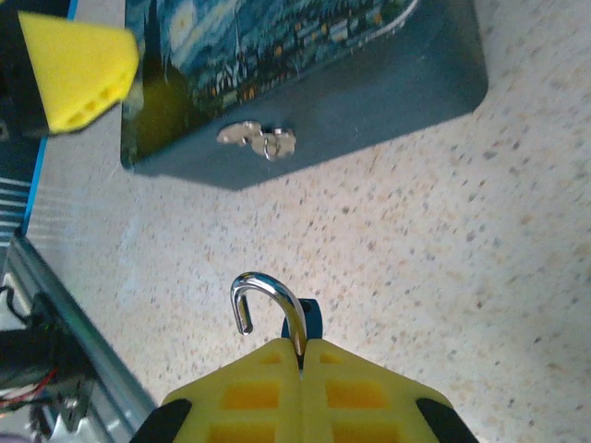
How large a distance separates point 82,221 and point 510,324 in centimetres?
44.3

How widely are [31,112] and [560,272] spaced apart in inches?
9.82

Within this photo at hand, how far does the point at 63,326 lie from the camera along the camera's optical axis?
1.369 feet

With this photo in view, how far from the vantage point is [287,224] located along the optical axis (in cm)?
21.4

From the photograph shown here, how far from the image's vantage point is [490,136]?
0.148 meters

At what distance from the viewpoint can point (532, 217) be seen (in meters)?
0.135

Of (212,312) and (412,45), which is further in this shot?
(212,312)

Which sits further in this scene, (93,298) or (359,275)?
(93,298)

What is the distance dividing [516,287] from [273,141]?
0.113m

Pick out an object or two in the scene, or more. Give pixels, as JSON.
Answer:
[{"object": "padlock", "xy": [270, 297]}]

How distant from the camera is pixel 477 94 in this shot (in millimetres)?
145

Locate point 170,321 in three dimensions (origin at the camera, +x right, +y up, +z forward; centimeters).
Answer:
(-9.9, -7.6, 28.2)

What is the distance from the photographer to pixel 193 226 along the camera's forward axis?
0.905 ft

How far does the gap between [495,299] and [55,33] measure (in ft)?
0.774

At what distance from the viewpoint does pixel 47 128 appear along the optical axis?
186 mm

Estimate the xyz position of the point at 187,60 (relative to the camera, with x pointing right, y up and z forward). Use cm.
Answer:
(-5.0, 7.5, 16.3)

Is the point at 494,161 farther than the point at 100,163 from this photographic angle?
No

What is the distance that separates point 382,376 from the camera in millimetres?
71
